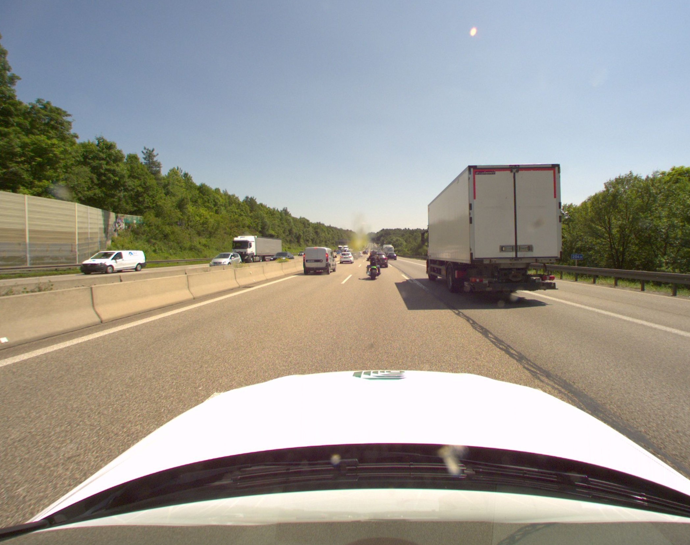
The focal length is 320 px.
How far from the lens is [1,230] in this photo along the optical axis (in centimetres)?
2499

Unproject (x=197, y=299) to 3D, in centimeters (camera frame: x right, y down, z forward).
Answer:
(-485, 86, 1130)

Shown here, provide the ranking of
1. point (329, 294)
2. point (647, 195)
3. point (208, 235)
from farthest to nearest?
point (208, 235) → point (647, 195) → point (329, 294)

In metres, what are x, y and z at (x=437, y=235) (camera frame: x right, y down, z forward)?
(4.13, -1.61, 13.73)

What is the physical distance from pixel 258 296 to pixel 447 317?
708cm

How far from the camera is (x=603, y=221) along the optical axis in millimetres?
19135

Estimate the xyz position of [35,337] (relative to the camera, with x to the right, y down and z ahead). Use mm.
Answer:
(-5430, 1102, 6319)

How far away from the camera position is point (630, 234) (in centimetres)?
1754

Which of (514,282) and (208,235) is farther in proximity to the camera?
(208,235)

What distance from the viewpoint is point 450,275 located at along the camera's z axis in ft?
37.4

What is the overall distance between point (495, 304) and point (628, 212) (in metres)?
17.8

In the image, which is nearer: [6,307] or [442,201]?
[6,307]

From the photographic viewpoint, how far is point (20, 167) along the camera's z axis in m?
30.1

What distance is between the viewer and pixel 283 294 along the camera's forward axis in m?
12.2

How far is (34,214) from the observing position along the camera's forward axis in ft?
88.7

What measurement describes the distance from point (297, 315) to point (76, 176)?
39.8 meters

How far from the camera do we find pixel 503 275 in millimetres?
8443

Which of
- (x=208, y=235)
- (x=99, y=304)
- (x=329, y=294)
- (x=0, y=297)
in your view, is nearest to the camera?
(x=0, y=297)

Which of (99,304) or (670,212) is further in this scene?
(670,212)

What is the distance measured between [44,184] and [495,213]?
3707 cm

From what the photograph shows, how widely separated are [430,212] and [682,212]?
49.7 ft

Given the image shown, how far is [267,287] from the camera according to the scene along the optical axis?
14822mm

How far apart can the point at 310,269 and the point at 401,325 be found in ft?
49.3
